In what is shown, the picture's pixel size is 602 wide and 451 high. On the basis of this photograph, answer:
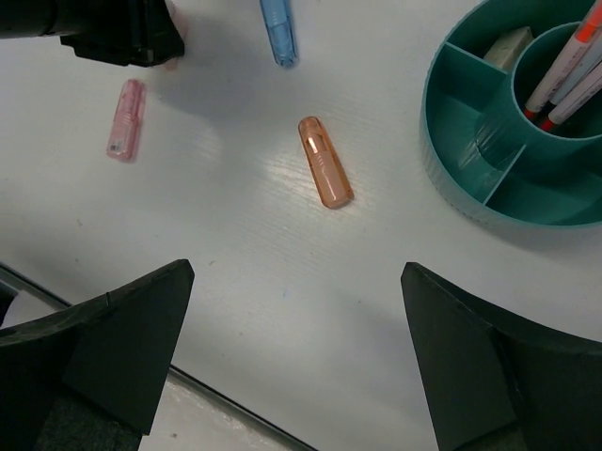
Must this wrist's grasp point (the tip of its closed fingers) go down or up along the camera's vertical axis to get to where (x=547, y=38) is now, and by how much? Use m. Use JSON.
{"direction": "up", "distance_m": 0.116}

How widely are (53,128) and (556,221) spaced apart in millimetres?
499

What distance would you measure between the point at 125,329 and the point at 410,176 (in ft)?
0.872

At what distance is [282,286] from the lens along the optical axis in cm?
33.8

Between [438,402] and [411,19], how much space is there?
321 millimetres

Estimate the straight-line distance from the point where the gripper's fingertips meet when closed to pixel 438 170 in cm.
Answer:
13.6

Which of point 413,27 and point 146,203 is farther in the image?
point 146,203

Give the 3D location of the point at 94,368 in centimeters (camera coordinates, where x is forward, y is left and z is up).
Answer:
(8.4, 5.0, -3.4)

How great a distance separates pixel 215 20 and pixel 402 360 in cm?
36.9

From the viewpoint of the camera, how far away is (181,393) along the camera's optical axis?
1.152ft

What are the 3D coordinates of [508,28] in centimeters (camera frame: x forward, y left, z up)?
(25.1, -13.7, 13.4)

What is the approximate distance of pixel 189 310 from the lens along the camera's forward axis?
35.9cm

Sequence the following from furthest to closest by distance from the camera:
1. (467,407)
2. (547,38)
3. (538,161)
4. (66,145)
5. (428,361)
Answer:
(66,145), (538,161), (547,38), (428,361), (467,407)

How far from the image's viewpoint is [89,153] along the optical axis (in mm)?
397

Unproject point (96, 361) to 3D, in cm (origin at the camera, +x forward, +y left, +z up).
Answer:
(8.5, 5.0, -3.2)

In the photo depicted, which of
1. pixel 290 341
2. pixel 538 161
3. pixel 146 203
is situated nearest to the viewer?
pixel 538 161

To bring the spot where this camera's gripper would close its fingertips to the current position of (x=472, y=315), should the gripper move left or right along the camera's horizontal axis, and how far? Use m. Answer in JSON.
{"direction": "right", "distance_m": 0.045}

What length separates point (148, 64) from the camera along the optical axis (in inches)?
11.68

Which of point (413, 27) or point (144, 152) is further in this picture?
point (144, 152)

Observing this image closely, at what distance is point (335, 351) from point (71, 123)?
0.373 metres

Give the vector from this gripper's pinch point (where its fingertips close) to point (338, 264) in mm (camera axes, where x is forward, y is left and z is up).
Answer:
(178, -31, -18)

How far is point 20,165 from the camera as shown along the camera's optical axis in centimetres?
42.0

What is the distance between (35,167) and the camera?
0.415 metres

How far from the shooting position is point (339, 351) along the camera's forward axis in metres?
0.323

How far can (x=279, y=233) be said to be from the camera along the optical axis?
341mm

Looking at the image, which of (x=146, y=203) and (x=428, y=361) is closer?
(x=428, y=361)

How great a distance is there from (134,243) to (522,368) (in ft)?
1.254
